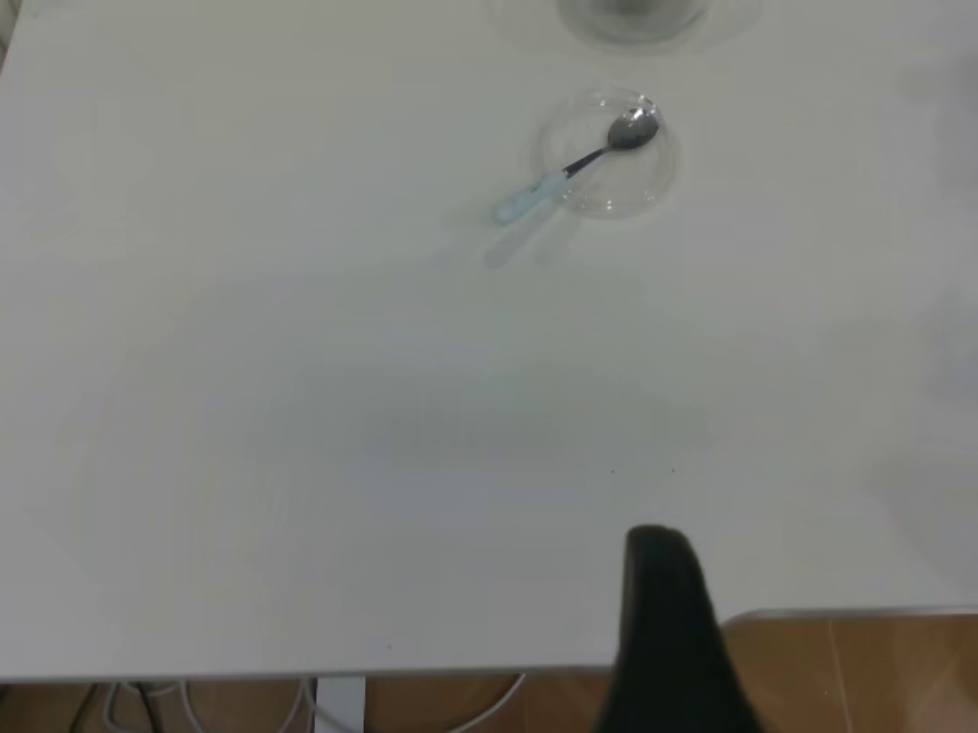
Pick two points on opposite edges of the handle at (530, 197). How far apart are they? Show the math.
Actual span ≈ 5.0 cm
Edge pixels: (497, 219), (565, 176)
Span in the image = √((565 − 497)² + (219 − 176)²) = 80 px
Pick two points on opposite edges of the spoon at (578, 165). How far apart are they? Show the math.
Actual span ≈ 12.0 cm
Edge pixels: (497, 220), (652, 116)
Span in the image = √((652 − 497)² + (220 − 116)²) = 187 px
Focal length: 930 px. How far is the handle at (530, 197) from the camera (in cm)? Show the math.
Depth = focal length × actual span / span in the image = 930 × 5.0 / 80 = 58.1 cm
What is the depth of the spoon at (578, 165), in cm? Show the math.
Depth = focal length × actual span / span in the image = 930 × 12.0 / 187 = 59.7 cm
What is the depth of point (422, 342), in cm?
51.9
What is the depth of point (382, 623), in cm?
45.6
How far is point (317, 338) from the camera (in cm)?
52.1
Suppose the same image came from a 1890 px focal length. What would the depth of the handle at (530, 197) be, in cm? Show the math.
Depth = focal length × actual span / span in the image = 1890 × 5.0 / 80 = 118.1 cm
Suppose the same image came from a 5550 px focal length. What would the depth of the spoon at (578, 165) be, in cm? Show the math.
Depth = focal length × actual span / span in the image = 5550 × 12.0 / 187 = 356.1 cm
